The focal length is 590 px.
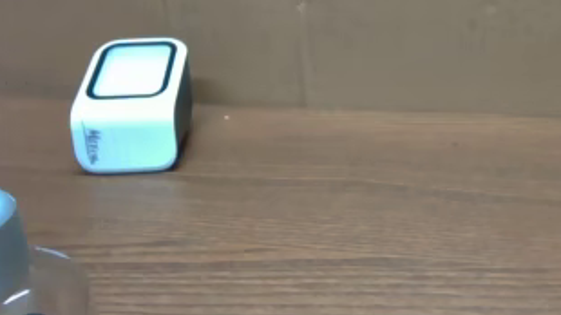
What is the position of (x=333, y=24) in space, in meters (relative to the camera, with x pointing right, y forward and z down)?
(0.057, 0.607, -0.139)

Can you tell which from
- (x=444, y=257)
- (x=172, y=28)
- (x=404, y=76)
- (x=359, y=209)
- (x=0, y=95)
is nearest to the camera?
(x=444, y=257)

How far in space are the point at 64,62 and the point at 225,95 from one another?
198 millimetres

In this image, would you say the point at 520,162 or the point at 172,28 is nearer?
the point at 520,162

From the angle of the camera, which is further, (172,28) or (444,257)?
(172,28)

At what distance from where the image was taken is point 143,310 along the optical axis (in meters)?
0.388

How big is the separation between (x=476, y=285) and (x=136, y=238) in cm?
24.9

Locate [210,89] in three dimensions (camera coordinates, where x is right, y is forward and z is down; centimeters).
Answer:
(-7.6, 68.5, -7.8)

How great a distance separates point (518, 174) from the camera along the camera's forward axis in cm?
48.8

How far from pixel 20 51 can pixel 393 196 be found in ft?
1.633

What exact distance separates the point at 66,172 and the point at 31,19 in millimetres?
243

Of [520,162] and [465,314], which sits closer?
[465,314]

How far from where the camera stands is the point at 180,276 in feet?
1.358

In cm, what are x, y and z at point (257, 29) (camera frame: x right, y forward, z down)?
(-2.2, 63.4, -13.7)

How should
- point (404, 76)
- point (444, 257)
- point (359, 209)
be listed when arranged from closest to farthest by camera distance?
point (444, 257) → point (359, 209) → point (404, 76)

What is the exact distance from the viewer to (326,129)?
0.599m

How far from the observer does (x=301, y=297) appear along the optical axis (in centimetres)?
38.1

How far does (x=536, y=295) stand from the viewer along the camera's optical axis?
356mm

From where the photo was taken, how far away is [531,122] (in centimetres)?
57.6

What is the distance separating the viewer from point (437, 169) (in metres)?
0.507

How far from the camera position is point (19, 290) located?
205mm

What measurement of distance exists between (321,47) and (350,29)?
0.038m

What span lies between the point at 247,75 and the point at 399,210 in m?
0.277
